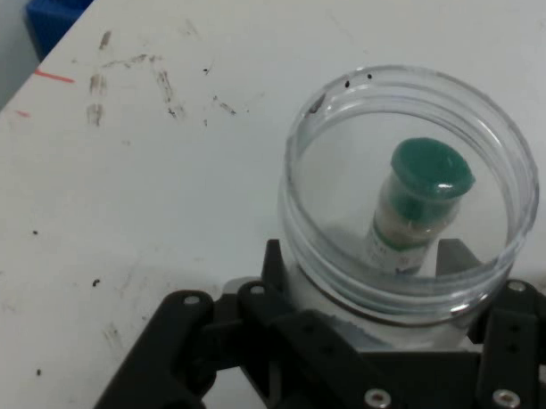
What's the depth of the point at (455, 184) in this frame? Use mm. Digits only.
227
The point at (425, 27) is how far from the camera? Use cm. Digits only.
45
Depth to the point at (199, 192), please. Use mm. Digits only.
347
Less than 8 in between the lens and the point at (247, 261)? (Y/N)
N
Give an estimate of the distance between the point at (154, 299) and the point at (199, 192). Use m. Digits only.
0.08
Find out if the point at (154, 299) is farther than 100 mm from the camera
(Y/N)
Y
